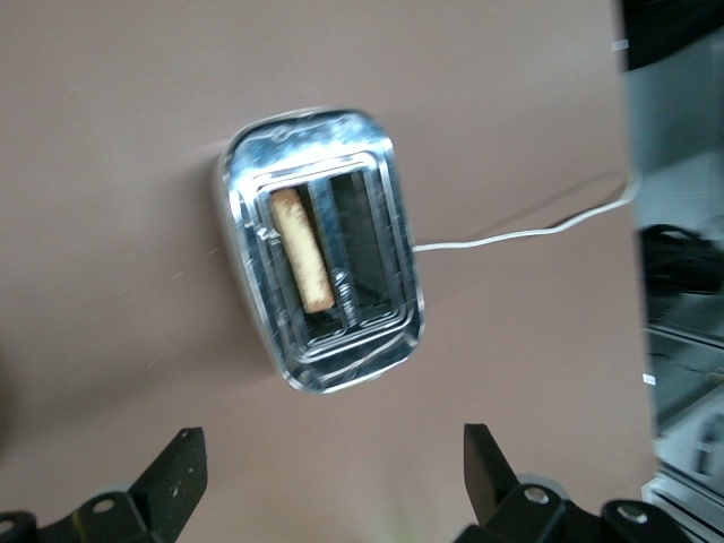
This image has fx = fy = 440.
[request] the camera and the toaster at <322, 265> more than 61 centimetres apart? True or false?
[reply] false
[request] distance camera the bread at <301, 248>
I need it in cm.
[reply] 37.6 centimetres
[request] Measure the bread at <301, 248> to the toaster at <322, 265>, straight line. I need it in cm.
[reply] 2.6 centimetres
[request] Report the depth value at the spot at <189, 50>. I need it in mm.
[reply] 478 millimetres
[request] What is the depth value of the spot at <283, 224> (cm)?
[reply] 36.9 centimetres
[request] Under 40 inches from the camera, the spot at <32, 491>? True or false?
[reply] true
